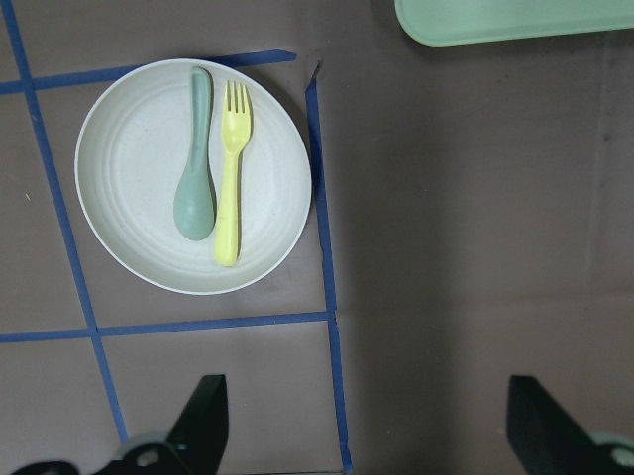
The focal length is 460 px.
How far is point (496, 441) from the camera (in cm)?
50.2
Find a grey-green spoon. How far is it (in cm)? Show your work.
Pixel: (194, 217)
Endpoints: (194, 67), (194, 239)
Size in the image = 239 − 67 = 172 px
Real size ≈ 14.9 cm
Depth = focal length × real size ÷ size in the image = 460 × 14.9 ÷ 172 = 39.8 cm
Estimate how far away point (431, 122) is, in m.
0.390
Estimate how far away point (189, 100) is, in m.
0.387
